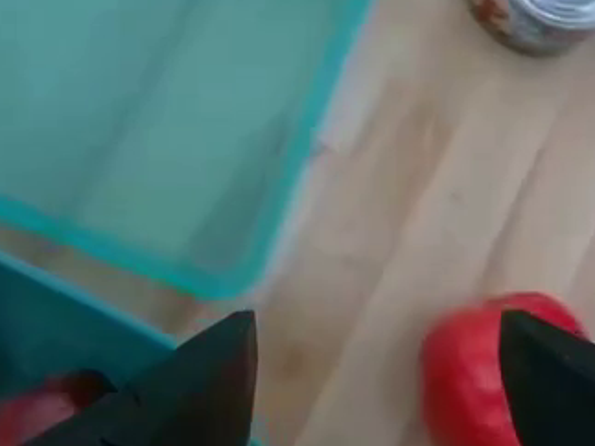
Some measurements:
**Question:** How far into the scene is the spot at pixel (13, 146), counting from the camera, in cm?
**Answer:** 27.2

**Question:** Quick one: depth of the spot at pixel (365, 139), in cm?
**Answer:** 29.2

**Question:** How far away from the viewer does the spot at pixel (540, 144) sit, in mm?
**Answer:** 303

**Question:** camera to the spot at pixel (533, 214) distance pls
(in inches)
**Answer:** 11.8

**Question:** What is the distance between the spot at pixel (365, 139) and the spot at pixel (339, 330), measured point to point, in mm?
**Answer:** 94

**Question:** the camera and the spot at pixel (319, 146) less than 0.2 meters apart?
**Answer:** No.

